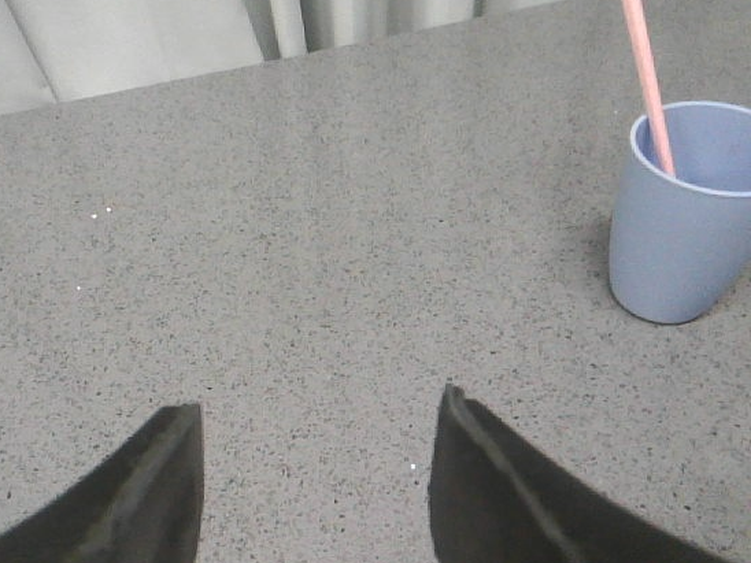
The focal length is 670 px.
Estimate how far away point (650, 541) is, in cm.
7.3
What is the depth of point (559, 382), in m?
0.366
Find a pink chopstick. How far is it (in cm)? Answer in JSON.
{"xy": [633, 11], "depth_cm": 32.0}
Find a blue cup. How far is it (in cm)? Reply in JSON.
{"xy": [679, 251], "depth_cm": 33.7}
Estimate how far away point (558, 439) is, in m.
0.343
